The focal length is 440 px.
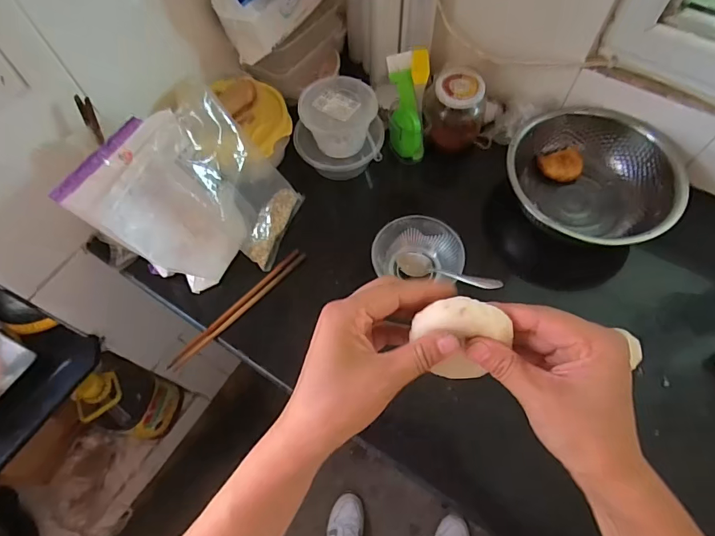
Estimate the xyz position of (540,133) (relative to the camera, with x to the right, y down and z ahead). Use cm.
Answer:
(28.1, -20.8, 67.3)

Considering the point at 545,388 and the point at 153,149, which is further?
the point at 153,149

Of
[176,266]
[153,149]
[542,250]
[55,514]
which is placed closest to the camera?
[153,149]

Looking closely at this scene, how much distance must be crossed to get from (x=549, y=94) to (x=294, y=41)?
1.340ft

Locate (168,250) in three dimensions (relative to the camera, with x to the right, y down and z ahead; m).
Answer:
(-0.244, -0.023, 0.563)

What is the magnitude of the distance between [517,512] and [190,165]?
1.834ft

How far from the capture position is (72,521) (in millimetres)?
1046

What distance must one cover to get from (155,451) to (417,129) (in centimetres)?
106.8

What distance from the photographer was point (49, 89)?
1.660 feet

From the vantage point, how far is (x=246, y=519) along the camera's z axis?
0.856 feet

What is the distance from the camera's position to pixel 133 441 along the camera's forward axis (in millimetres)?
1175

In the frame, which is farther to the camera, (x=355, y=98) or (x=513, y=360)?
(x=355, y=98)

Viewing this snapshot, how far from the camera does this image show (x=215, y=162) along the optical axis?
560 millimetres

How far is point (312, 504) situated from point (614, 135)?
3.498 ft

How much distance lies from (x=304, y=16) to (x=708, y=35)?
21.15 inches

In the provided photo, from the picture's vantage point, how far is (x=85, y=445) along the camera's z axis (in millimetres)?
1117

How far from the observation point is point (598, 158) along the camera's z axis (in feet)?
2.222

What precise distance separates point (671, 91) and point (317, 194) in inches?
21.68

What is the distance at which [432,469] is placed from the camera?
51.7 centimetres

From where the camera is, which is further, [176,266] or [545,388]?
[176,266]

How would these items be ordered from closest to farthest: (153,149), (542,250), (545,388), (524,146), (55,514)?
(545,388) < (153,149) < (524,146) < (542,250) < (55,514)

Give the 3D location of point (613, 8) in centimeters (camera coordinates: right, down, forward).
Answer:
(33.6, -34.1, 57.4)

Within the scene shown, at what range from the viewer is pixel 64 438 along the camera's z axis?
3.362ft
